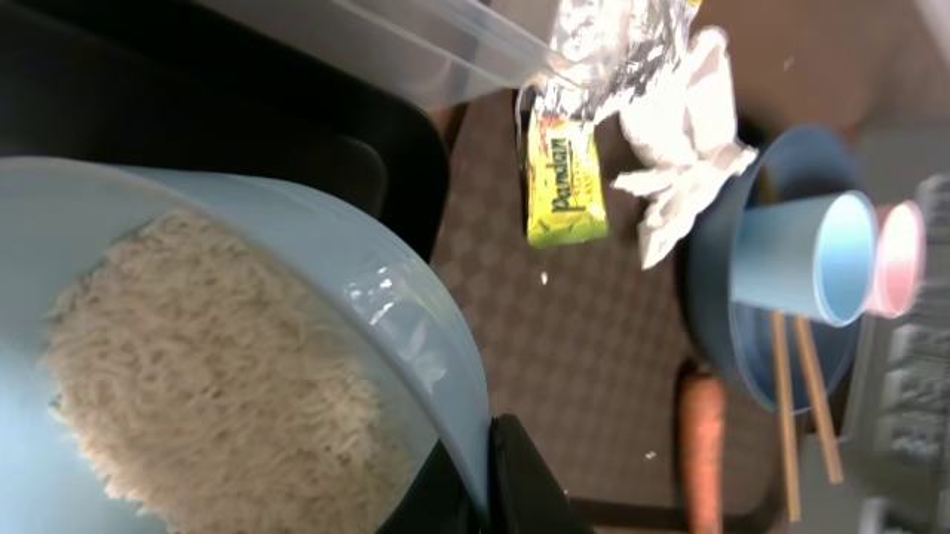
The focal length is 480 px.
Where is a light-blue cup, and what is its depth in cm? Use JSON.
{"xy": [803, 260], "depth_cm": 26.3}
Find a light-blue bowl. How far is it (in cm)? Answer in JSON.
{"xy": [74, 205], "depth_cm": 9.0}
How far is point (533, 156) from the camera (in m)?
0.254
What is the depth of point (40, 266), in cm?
9.7
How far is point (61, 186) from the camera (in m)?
0.083
